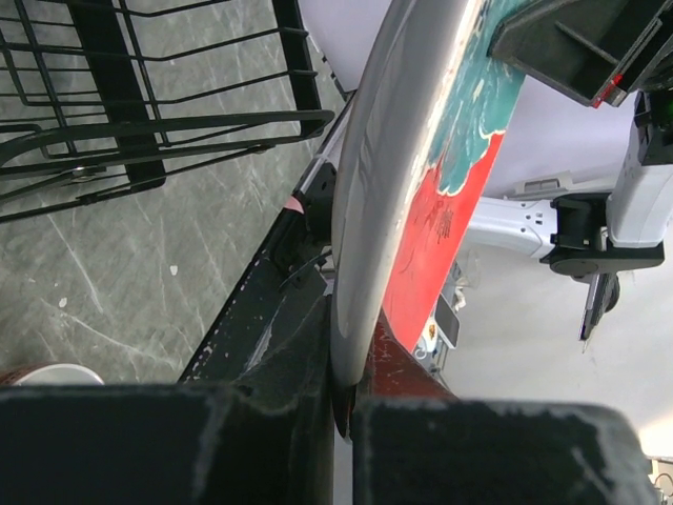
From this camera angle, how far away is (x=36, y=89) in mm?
385

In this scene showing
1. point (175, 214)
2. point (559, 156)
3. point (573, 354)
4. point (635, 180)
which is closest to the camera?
point (635, 180)

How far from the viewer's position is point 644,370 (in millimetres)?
1411

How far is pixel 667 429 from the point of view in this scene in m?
1.651

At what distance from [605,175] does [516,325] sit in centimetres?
70.1

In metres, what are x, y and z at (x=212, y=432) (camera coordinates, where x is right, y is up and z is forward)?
(-0.009, -0.013, 0.033)

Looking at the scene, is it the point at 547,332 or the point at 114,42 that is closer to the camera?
the point at 114,42

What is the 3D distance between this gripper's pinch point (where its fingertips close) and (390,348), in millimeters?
53

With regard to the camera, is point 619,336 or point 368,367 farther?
point 619,336

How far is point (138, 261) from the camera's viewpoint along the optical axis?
443 millimetres

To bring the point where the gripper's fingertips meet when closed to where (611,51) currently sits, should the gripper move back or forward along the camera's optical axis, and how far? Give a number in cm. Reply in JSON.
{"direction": "forward", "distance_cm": 6.3}

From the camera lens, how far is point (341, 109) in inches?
29.78

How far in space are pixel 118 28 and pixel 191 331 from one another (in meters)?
0.285

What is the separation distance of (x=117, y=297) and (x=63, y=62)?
206 millimetres

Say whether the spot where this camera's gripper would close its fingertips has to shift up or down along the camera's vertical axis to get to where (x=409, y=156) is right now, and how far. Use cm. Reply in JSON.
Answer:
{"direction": "up", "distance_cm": 3.5}

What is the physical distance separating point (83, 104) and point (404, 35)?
42.4cm

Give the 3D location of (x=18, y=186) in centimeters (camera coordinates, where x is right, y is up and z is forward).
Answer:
(-24.5, 5.1, 36.9)

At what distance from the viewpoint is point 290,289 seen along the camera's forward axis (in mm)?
606

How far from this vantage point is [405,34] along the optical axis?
0.073 meters

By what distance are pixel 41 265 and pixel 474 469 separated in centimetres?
42.3

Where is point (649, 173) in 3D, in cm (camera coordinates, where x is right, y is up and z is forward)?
(27.8, 7.1, 37.9)

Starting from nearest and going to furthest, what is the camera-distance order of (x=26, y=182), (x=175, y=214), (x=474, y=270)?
(x=26, y=182)
(x=175, y=214)
(x=474, y=270)

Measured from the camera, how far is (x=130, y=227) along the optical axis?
43.9 cm

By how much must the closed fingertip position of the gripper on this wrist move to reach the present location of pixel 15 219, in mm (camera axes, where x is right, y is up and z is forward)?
(-248, 43, 211)

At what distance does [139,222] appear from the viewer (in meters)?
0.447

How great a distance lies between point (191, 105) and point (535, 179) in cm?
62.2

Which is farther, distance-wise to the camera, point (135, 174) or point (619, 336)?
point (619, 336)
